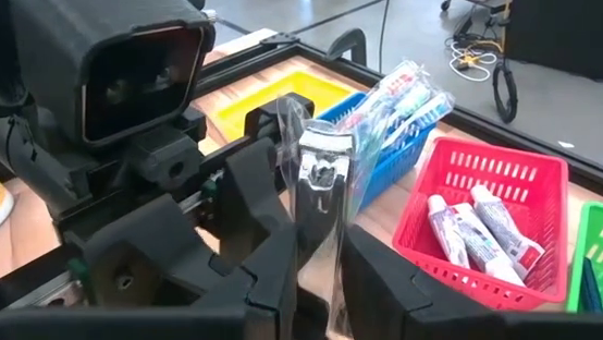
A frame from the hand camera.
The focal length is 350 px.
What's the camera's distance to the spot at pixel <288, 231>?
10 centimetres
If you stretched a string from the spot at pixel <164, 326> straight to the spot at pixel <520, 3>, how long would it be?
254 centimetres
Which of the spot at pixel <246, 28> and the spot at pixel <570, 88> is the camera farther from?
The spot at pixel <246, 28>
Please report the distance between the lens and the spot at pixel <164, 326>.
3 centimetres
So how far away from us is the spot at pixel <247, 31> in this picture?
322 centimetres
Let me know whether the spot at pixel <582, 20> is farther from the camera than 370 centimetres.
No
